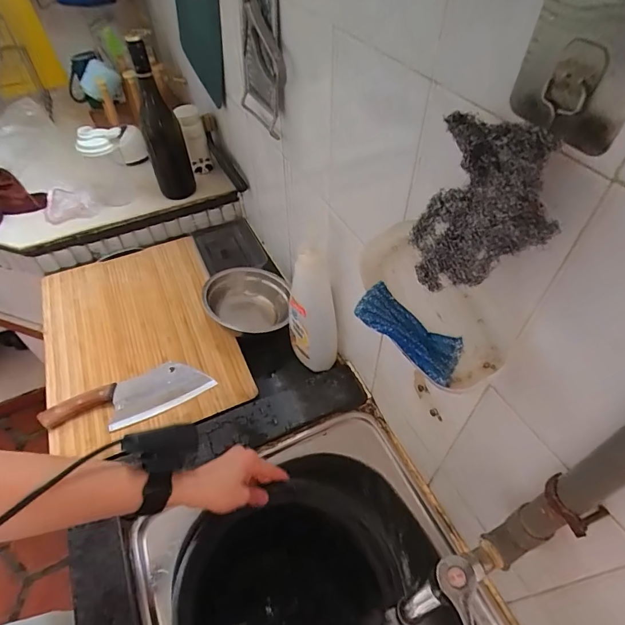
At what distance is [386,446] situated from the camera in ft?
2.03

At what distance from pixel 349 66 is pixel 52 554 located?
1442 mm

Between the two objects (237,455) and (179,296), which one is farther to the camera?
(179,296)

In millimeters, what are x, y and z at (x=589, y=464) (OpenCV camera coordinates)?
(179, 98, 265)

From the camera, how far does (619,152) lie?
0.670ft

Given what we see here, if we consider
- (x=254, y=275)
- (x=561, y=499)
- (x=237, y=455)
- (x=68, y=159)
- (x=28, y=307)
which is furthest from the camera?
(x=28, y=307)

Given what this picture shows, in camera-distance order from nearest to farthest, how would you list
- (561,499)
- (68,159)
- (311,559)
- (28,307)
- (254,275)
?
(561,499) < (311,559) < (254,275) < (68,159) < (28,307)

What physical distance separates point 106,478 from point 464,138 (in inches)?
15.93

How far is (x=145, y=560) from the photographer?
518 millimetres

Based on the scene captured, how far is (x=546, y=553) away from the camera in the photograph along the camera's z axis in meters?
0.37

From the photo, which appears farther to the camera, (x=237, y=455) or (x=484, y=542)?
(x=237, y=455)

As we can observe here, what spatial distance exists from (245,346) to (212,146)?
0.50 metres

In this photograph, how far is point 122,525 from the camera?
538 millimetres

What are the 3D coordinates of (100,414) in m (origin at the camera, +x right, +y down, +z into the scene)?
(-0.329, 0.158, 0.637)

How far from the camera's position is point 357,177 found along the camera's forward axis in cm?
110.5

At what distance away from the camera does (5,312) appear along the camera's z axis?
1.13 m

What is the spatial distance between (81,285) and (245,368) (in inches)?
16.09

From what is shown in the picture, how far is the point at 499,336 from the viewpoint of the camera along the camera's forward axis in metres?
0.32

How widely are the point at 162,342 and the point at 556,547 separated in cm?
64.5

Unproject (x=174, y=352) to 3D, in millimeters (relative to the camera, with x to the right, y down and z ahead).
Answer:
(-249, 72, 744)

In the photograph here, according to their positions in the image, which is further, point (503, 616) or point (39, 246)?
point (39, 246)

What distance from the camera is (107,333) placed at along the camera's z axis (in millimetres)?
761

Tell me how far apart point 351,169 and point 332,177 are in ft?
0.20
